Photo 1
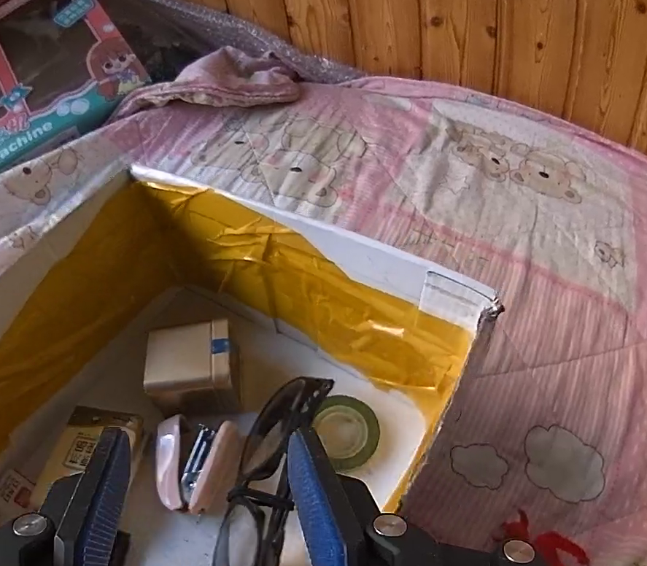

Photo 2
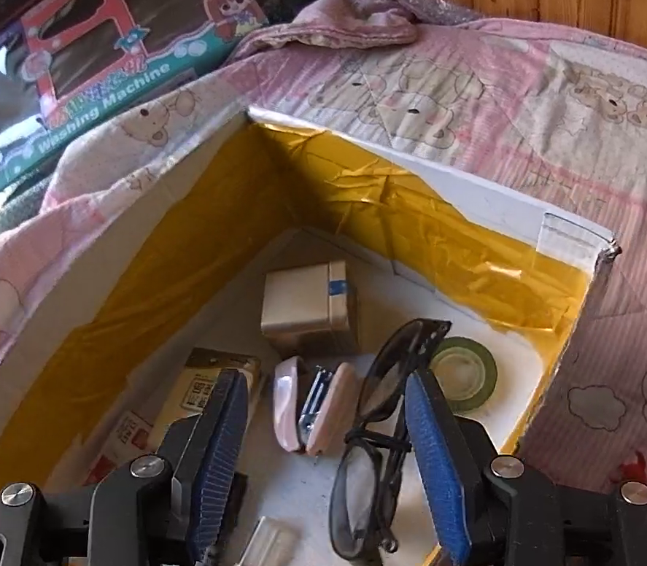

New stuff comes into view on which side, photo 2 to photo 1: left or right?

Right

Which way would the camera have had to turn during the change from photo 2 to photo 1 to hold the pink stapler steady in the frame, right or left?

Left

